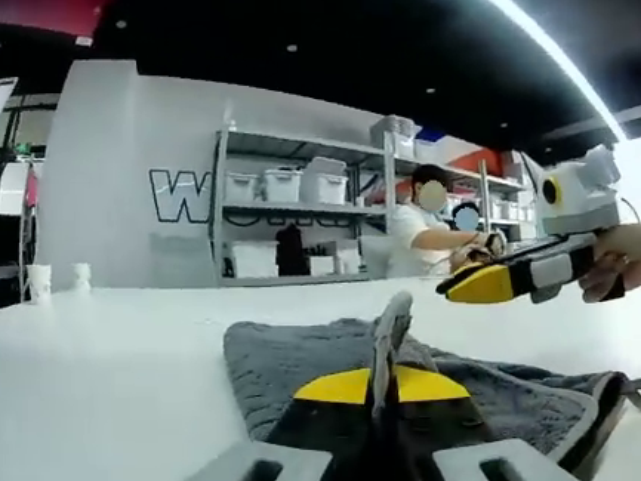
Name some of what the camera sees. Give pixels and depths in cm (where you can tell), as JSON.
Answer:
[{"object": "white table", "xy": [91, 379]}, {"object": "seated person", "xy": [425, 231]}, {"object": "grey towel", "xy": [535, 397], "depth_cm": 14.4}]

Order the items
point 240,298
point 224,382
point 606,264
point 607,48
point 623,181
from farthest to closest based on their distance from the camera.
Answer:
point 623,181, point 607,48, point 240,298, point 224,382, point 606,264

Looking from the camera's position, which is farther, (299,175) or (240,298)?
(299,175)

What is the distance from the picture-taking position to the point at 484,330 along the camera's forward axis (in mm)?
380

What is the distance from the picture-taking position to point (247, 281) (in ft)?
7.553

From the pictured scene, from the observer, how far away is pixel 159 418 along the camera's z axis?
180 mm

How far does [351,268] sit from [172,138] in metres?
2.062

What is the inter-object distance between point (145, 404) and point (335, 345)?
0.184 m

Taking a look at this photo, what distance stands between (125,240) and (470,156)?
14.850ft

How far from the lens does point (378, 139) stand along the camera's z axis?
10.243 ft

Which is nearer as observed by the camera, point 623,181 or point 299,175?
point 299,175

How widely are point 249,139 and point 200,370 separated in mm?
2410

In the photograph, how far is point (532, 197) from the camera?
13.480 feet

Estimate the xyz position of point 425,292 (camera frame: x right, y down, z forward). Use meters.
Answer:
(0.291, 0.148, 0.837)

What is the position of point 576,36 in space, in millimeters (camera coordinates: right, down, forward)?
(2310, -1971, 1722)

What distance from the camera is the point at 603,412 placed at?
4.32 inches

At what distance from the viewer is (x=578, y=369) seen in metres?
0.191

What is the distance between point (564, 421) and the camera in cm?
10.3
